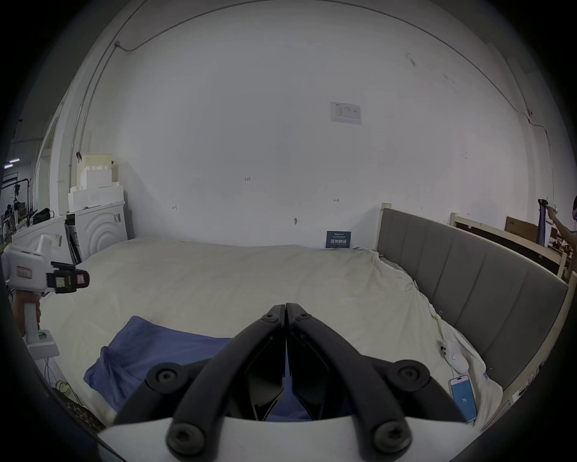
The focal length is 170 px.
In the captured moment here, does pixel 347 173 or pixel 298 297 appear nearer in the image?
pixel 298 297

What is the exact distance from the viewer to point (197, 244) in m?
1.14

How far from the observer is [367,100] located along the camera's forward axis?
3.046 feet

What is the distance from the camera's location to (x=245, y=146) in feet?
3.49

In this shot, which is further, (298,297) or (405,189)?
(405,189)

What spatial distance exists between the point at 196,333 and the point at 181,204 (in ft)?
3.64

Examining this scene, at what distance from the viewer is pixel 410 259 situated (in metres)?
0.67

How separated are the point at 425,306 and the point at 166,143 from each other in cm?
191.2

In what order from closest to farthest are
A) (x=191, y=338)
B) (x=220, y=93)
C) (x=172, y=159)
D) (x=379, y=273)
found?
(x=191, y=338) → (x=379, y=273) → (x=220, y=93) → (x=172, y=159)

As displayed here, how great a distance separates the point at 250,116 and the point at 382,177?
103.1 cm

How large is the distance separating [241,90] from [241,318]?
1.42 m

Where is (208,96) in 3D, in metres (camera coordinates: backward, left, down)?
(-0.959, 0.629, -1.057)

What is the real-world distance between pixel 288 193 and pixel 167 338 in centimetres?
102.7

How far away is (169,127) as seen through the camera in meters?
1.02

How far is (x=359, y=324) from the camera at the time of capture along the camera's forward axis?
450 mm

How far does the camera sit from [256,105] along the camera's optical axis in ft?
3.23

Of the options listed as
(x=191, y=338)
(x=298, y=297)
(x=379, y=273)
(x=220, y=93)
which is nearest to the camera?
(x=191, y=338)

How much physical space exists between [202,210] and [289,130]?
85.7cm

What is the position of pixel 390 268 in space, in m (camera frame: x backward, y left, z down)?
(-0.747, -0.510, 0.187)

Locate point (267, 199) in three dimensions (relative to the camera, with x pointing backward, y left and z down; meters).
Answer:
(-1.149, 0.146, -0.216)

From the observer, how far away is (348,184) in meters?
1.10

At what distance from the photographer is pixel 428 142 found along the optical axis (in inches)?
37.89
